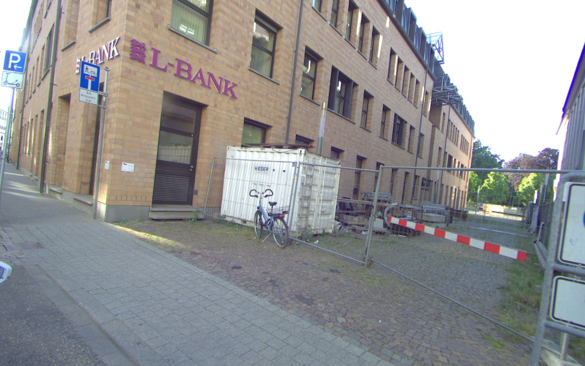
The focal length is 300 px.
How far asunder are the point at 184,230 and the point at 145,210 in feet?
4.77

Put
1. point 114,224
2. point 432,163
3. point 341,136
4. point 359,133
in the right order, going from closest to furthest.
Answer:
point 114,224, point 341,136, point 359,133, point 432,163

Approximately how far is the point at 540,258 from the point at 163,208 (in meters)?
11.4

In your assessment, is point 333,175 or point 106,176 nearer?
point 106,176

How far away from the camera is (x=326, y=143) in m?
15.0

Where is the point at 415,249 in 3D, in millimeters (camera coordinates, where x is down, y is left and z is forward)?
(1632, -3550, 8787)

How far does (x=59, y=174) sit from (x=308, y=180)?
969 cm

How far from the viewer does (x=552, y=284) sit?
21.1 ft

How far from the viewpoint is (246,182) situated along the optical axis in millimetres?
9142

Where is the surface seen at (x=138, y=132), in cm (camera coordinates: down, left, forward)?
(-151, 413, 799)

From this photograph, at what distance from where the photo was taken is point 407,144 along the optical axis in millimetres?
24742

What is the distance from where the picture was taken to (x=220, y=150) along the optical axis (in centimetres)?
1006

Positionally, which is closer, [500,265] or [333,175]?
[500,265]

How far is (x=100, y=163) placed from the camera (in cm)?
792

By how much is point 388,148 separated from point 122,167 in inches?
701

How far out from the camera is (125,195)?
789 centimetres

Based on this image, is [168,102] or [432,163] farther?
[432,163]

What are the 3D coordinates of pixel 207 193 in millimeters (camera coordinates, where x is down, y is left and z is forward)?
(86, 2820, 9800)

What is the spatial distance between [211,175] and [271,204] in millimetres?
3525

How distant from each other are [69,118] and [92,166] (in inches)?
134

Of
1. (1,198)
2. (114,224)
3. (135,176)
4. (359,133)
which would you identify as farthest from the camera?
(359,133)

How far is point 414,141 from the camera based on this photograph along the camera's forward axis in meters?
26.1

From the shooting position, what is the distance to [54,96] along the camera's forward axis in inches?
467
